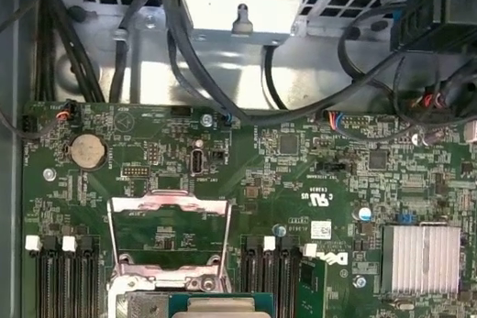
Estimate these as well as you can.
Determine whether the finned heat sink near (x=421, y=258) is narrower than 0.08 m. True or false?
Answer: True.
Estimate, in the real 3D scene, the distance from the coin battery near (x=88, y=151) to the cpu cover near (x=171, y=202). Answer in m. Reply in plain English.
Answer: Roughly 0.057 m in a straight line.
